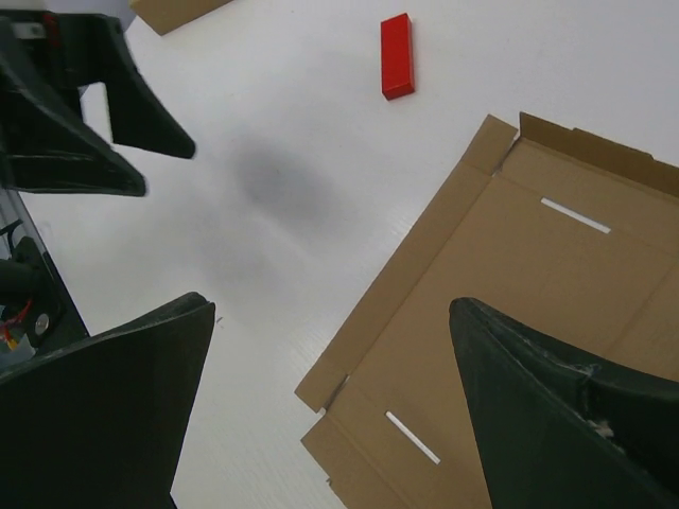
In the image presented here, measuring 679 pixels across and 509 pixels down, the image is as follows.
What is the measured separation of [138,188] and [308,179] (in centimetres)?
17.7

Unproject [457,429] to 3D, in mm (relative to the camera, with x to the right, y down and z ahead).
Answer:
(84, 124, 286)

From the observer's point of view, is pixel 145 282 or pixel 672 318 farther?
pixel 145 282

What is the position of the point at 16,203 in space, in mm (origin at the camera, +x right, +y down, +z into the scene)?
(-560, -84, 720)

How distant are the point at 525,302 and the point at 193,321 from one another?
0.238 m

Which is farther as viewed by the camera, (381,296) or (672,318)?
(381,296)

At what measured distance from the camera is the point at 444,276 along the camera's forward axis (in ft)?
1.057

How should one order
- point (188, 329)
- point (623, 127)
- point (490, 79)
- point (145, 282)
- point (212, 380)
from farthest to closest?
point (145, 282) → point (212, 380) → point (490, 79) → point (623, 127) → point (188, 329)

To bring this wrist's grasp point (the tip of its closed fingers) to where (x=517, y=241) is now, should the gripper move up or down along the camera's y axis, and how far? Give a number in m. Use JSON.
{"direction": "up", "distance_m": 0.026}

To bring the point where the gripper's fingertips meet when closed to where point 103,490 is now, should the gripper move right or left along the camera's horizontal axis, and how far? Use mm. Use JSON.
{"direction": "left", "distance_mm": 44}

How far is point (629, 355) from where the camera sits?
25.3 centimetres

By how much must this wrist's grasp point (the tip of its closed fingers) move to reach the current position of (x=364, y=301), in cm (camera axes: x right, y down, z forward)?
(2.5, 2.3, 19.9)

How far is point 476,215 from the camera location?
0.324m

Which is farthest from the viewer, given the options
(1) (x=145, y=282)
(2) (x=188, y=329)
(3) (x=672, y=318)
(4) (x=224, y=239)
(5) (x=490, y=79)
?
(1) (x=145, y=282)

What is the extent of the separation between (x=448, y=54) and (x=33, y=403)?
0.407 m

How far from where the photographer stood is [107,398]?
8.2 centimetres

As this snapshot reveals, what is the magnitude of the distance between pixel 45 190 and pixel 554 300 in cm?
34.7

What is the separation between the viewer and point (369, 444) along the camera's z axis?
0.312 meters

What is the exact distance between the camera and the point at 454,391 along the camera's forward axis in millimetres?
294

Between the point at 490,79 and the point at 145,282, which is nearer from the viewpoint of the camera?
the point at 490,79

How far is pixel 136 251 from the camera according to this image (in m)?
0.518

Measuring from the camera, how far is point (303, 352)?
36.1 centimetres

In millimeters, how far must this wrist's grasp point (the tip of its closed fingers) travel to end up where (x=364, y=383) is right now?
199

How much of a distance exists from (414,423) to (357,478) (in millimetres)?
61

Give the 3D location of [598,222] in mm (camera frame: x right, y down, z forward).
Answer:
(179, -20, 282)

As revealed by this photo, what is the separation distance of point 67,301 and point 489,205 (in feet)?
1.788

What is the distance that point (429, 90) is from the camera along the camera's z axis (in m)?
0.379
